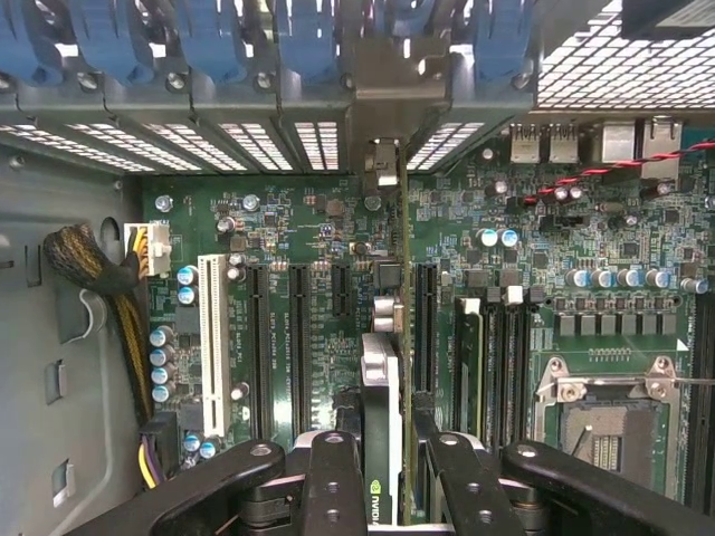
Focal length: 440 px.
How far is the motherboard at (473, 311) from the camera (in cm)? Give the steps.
True size ≈ 27.5 cm
Endpoints: (149, 289), (694, 326)
Size in the image = sqrt((694 - 149)^2 + (326 - 289)^2) = 546 px
Depth = focal length * true size / size in the image = 440 * 27.5 / 546 = 22.2 cm
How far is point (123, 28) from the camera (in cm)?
8.7
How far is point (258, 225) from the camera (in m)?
0.213
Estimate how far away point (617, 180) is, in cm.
20.2
